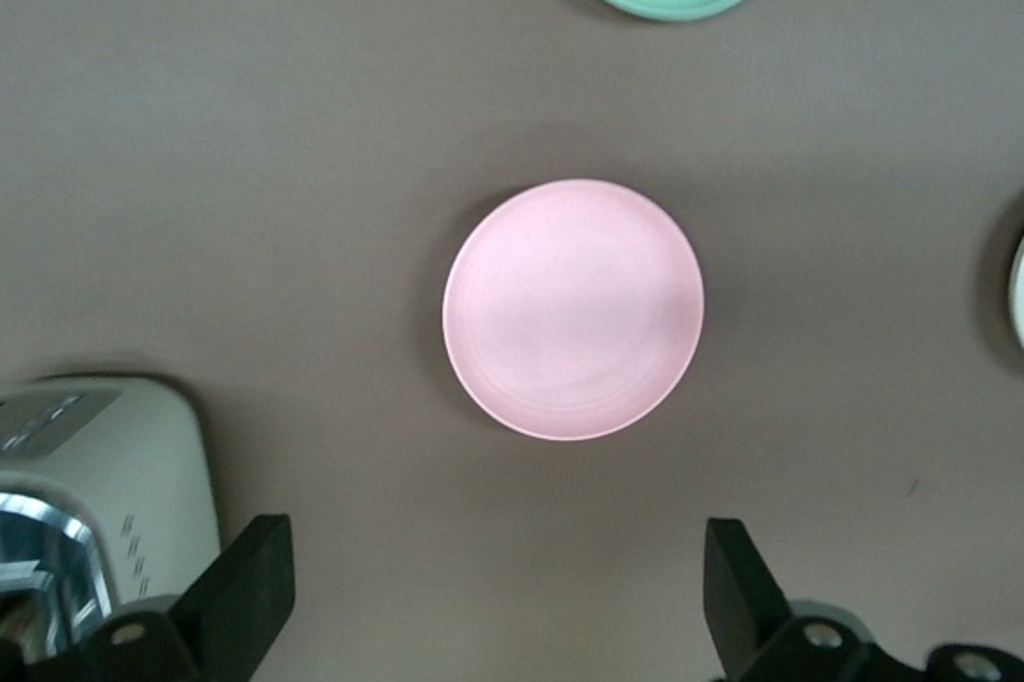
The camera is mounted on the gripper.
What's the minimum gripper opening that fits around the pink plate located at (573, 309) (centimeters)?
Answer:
19.7
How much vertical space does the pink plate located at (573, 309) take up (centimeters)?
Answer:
1.9
